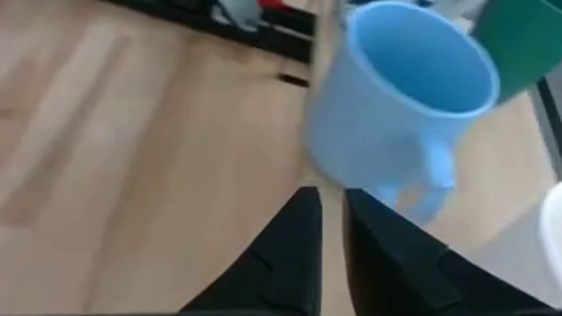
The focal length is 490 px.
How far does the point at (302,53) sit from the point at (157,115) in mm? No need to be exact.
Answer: Looks like 193 mm.
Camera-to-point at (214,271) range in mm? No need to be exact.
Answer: Around 404 mm.
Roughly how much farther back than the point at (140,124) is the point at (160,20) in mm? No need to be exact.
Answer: 89 mm, approximately.
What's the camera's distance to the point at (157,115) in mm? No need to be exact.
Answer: The depth is 477 mm.
